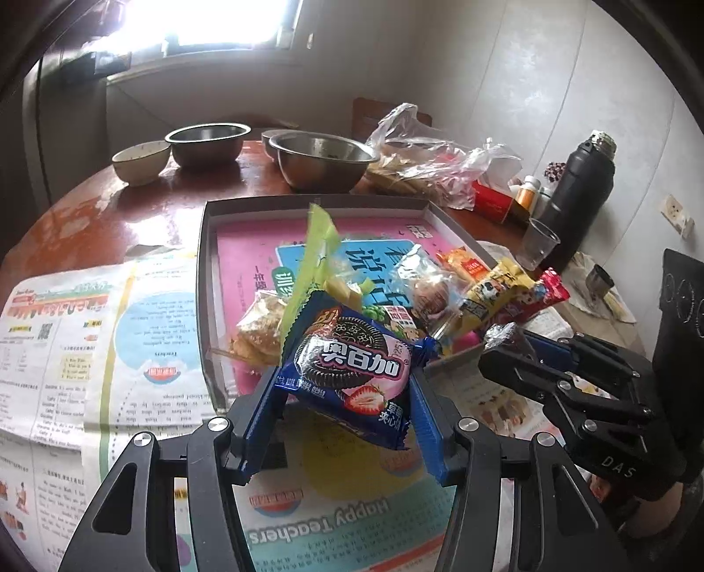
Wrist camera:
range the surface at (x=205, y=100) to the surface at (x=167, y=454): 133.7 centimeters.
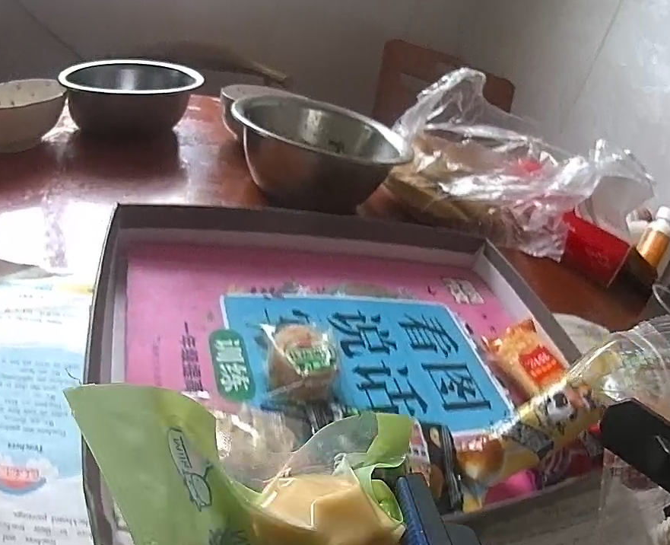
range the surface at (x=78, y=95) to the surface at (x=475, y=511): 49.2 centimeters.
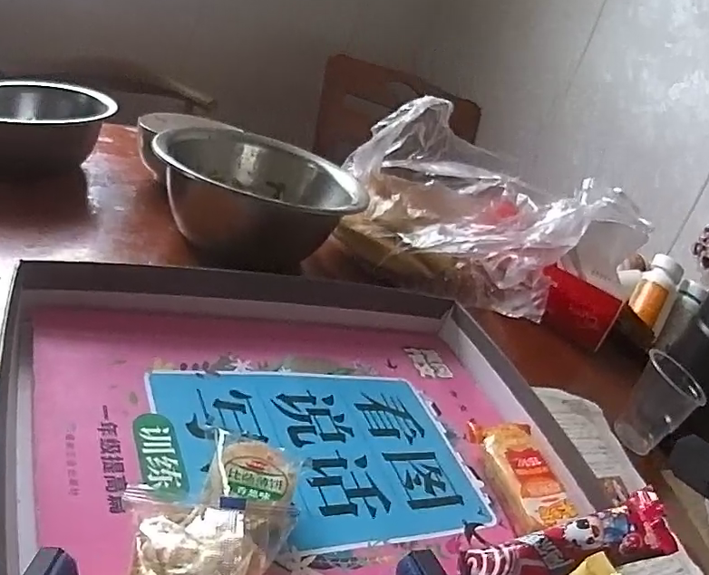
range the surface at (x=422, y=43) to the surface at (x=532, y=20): 35.3 centimeters.
